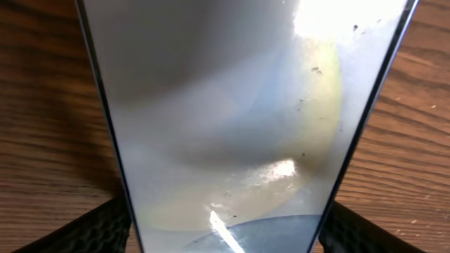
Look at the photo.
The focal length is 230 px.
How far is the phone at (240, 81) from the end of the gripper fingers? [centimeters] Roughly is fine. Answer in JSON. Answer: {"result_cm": 6}
